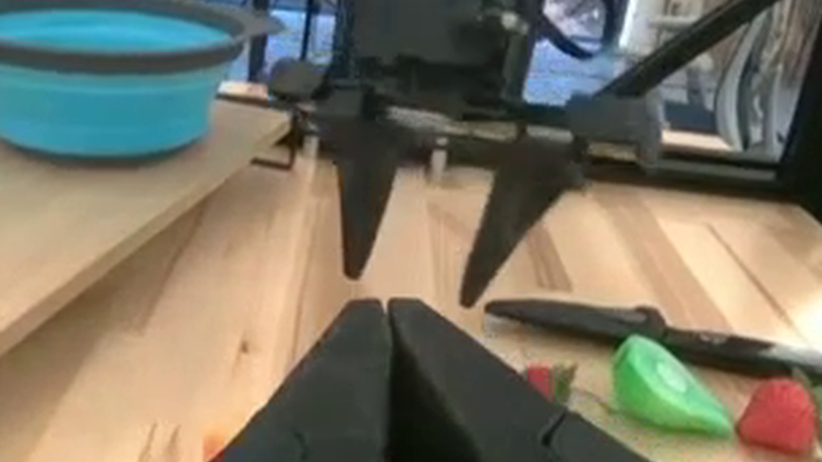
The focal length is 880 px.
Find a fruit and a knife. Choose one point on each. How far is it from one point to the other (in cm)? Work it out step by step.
Fruit: pixel (663, 395), depth ≈ 41.6 cm
Knife: pixel (728, 352), depth ≈ 47.8 cm
Difference across the image ≈ 6.1 cm
Depth difference = 47.8 − 41.6 = 6.2 cm
Distance = √(difference across the image² + depth difference²) = √(6.1² + 6.2²) = 8.7 cm
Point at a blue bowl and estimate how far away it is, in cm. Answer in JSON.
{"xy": [98, 66], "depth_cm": 49.5}
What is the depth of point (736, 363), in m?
0.477
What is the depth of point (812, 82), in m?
0.721
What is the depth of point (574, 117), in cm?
36.4
